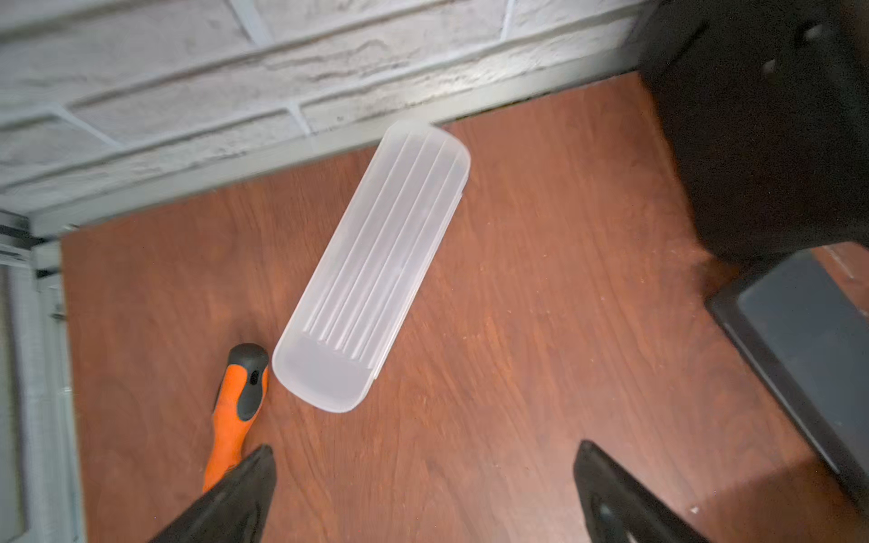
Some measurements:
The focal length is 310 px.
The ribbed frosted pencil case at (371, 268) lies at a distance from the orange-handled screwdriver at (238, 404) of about 133mm.
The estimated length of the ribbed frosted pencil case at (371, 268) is 241mm.
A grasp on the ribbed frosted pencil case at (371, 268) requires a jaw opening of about 84mm.
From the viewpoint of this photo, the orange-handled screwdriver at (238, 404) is 219mm away.
